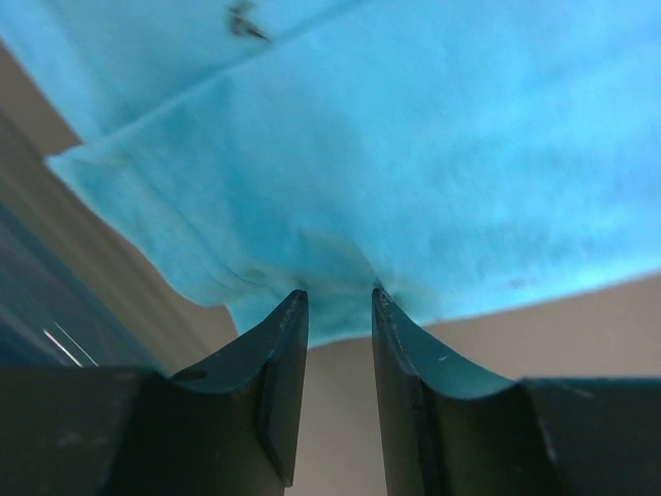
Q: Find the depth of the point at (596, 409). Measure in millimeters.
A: 32 millimeters
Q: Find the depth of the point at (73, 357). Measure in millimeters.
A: 210 millimeters
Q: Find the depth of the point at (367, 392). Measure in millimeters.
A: 180 millimeters
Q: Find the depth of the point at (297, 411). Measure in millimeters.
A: 111 millimeters
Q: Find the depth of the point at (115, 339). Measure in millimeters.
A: 196 millimeters
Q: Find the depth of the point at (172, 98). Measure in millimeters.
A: 122 millimeters
